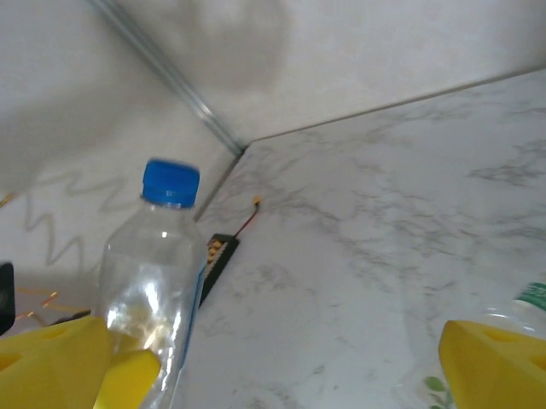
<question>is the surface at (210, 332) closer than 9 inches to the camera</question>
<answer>no</answer>
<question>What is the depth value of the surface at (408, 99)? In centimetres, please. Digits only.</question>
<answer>54.8</answer>
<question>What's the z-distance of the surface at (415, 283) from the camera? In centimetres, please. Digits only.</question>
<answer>33.8</answer>
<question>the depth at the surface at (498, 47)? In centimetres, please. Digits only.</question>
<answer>42.4</answer>
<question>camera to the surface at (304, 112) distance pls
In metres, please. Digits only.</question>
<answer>0.694</answer>
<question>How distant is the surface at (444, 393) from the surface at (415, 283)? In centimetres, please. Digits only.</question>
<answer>14.1</answer>
